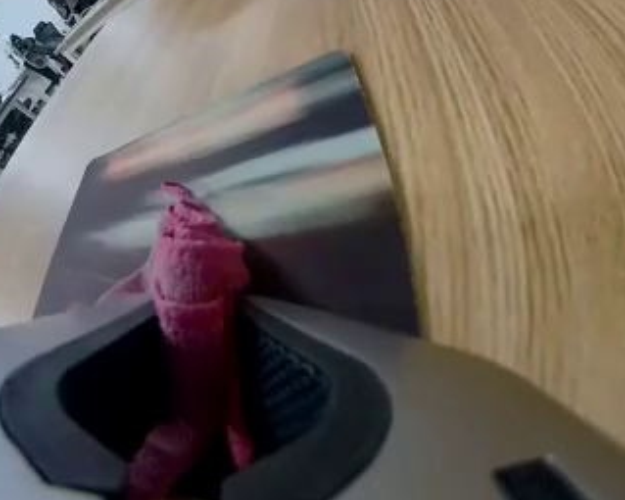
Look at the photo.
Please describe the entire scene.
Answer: A gripper with a dark opening holds a bunched pink cloth above a table with a light wood-grain surface. Beneath the cloth lies a dark, glossy, flat panel that shows blurred streaks of reflected light. Some indistinct dark objects are visible in the background at the upper left.
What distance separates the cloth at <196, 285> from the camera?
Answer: about 85 millimeters
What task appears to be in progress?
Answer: Possibly wiping a dark, glossy surface with a cloth.
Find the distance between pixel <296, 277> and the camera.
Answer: about 115 millimeters
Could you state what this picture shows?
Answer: The picture shows a gripper holding a crumpled pink cloth over a dark, shiny, flat object on a wooden table.
